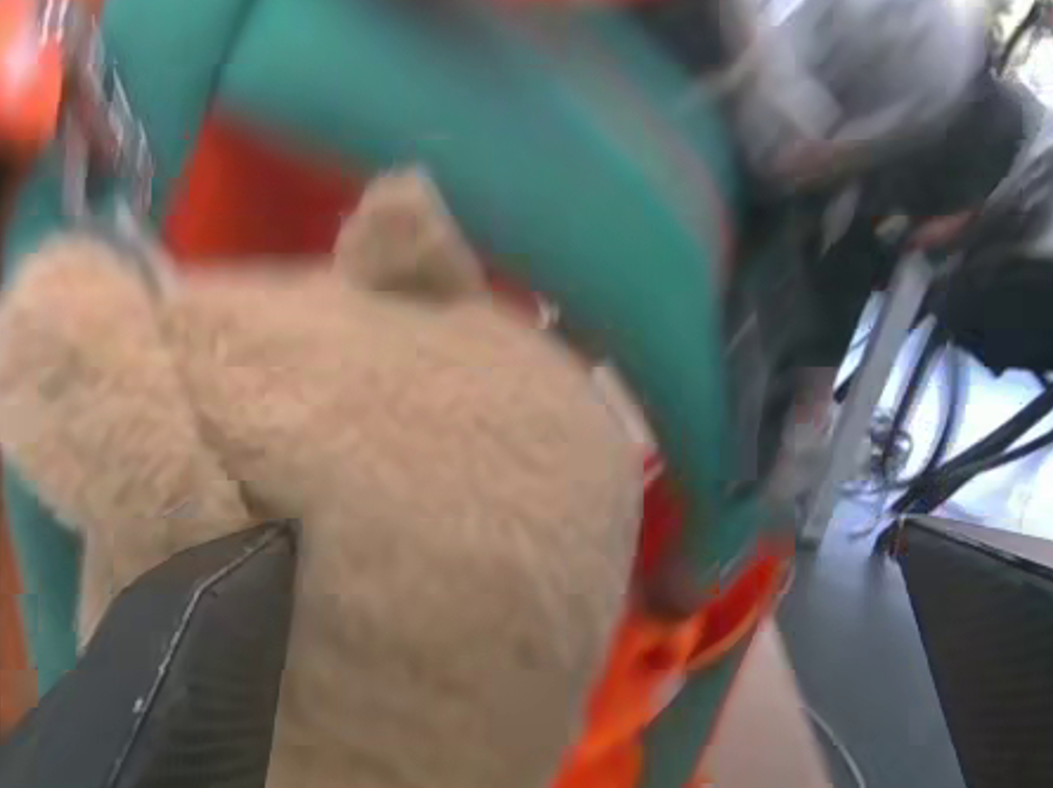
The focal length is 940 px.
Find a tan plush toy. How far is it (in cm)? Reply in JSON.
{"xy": [358, 396], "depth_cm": 10.1}
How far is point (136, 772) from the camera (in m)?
0.059
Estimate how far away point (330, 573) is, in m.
0.095
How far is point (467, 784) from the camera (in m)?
0.110
